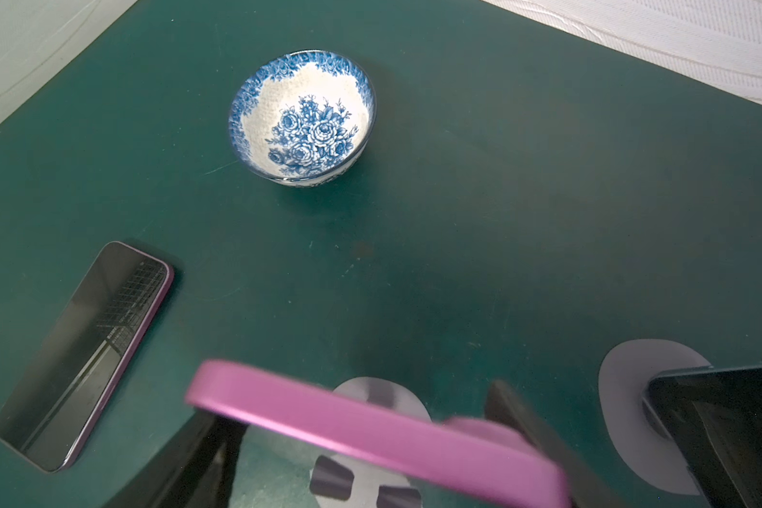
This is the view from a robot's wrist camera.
Based on this wrist cam shot, is the pink-cased phone at pixel <465, 454> left of where the TCP is now? (yes/no)
=> no
What's the camera's distance to the pink-cased phone at pixel <465, 454>? [cm]
=> approx. 5.1 cm
